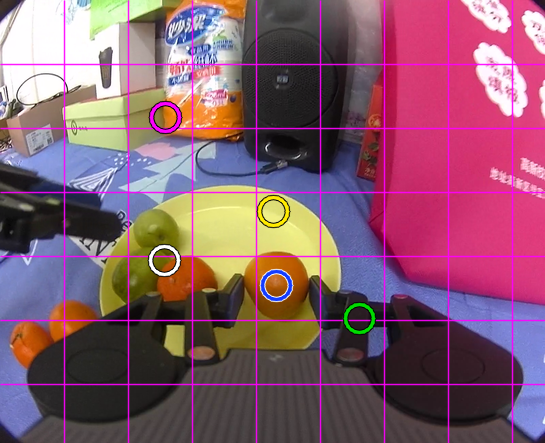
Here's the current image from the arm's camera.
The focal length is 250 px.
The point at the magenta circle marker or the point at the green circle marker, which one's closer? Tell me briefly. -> the point at the green circle marker
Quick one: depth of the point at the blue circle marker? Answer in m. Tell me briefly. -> Looks like 0.122 m.
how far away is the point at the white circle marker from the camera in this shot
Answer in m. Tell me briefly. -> Estimated at 0.168 m.
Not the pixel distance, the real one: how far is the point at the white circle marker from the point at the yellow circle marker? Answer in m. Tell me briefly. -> About 0.109 m.
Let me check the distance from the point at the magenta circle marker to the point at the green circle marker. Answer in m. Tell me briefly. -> 0.417 m
